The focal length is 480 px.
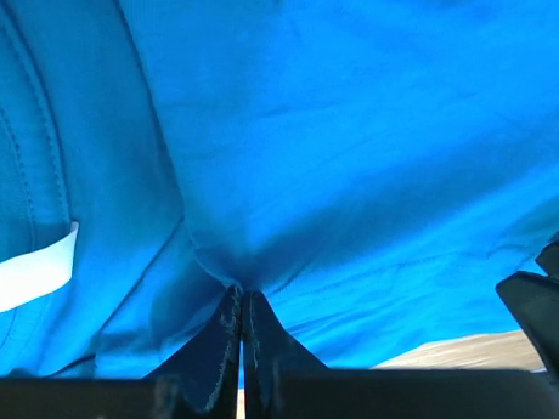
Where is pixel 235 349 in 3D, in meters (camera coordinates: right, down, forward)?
(-0.009, 0.028, 0.093)

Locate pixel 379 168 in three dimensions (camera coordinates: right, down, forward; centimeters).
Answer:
(3.1, -1.3, 15.1)

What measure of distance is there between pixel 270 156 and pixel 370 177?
0.039 meters

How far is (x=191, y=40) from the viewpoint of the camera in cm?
9.9

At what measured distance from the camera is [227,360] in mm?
87

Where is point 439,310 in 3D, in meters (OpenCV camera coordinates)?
(0.083, 0.052, 0.248)

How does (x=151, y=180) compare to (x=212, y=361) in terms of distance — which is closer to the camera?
(x=212, y=361)

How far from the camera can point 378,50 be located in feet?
0.385

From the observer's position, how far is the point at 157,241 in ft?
0.468

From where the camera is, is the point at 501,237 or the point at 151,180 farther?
the point at 501,237

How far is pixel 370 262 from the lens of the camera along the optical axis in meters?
0.180

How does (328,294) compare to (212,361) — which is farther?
(328,294)

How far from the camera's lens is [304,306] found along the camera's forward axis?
0.613ft

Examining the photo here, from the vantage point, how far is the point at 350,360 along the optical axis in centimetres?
24.3

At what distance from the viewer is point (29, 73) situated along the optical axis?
3.65 inches

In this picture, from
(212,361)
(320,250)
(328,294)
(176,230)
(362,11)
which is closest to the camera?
(212,361)

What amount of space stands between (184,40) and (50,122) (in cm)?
3.4

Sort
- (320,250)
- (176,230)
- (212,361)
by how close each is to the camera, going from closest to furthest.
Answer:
(212,361)
(176,230)
(320,250)

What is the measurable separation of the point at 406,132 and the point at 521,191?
0.213ft

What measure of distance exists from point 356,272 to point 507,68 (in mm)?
85

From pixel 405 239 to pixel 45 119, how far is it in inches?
4.92

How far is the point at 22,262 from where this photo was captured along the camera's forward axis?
0.115 meters

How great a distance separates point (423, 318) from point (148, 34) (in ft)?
0.674
